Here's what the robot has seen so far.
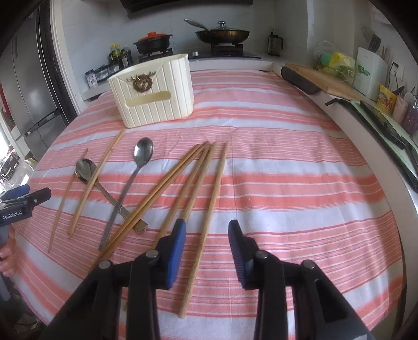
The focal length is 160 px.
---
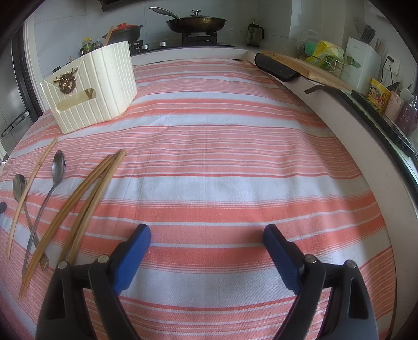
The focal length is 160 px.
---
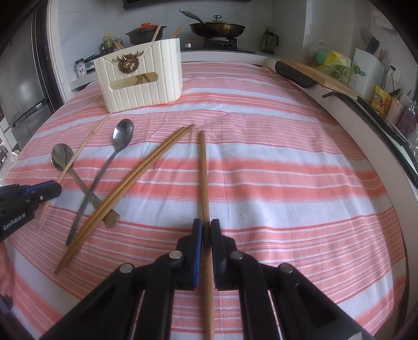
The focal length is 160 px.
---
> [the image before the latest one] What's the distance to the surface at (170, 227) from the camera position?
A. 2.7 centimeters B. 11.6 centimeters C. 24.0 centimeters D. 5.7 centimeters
B
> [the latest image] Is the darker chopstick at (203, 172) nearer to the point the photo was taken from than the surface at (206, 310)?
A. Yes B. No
B
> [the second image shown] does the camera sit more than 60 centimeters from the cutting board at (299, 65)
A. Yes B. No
B
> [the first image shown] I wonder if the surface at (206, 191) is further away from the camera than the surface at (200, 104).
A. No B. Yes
A
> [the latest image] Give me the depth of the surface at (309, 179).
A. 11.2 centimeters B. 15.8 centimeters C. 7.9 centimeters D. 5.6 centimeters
B
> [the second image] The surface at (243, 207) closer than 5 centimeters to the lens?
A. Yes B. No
B
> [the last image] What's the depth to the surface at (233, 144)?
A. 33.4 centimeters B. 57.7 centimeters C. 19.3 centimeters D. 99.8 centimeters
C
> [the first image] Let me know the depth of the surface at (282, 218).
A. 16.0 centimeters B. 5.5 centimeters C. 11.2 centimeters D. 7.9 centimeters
A
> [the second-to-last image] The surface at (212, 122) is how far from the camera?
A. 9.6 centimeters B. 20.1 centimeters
B
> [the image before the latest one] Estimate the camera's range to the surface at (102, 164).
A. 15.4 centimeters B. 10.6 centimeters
A
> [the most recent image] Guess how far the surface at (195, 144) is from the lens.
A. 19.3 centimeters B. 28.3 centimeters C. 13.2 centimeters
A
